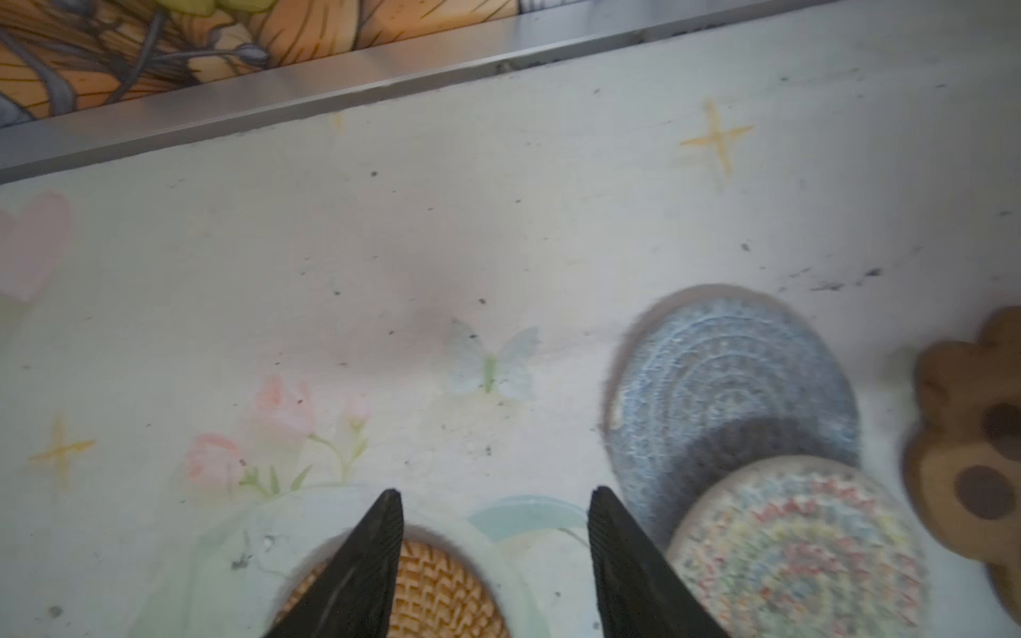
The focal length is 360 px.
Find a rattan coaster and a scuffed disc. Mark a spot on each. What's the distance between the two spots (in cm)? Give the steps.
Rattan coaster: at (444, 605), depth ≈ 14.4 cm
Scuffed disc: at (735, 391), depth ≈ 15.4 cm
Gap across the image ≈ 14.6 cm
Depth gap = 15.4 − 14.4 = 1.0 cm
Straight-line distance = √(gap across the image² + depth gap²) = √(14.6² + 1.0²) = 14.6 cm
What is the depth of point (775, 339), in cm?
15.6
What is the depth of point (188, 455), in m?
0.16
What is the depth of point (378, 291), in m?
0.17
